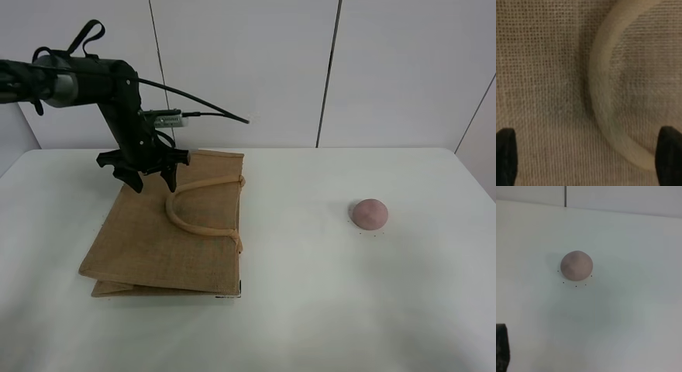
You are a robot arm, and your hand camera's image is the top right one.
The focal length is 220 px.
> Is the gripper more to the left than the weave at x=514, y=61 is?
No.
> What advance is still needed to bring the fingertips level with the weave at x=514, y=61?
4.0 cm.
